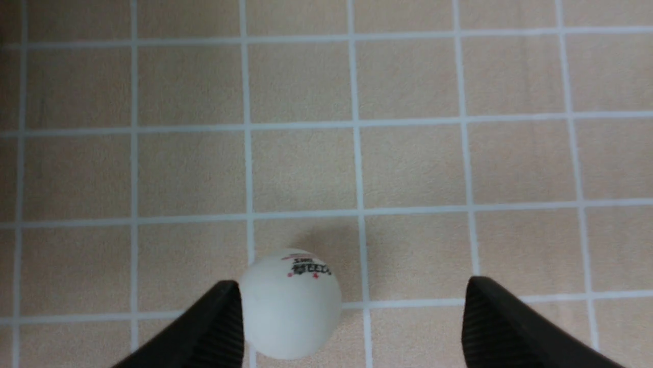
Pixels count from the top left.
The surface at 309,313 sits 15.9 cm from the camera.
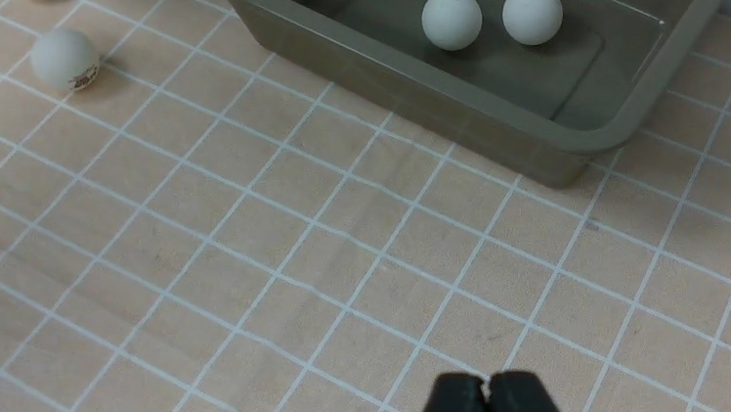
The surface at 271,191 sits 54.9 cm from the camera.
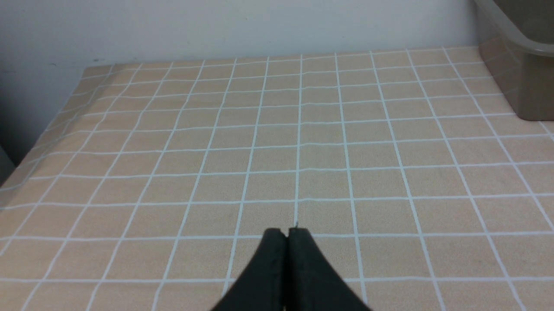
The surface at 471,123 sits 40.3 cm from the camera.
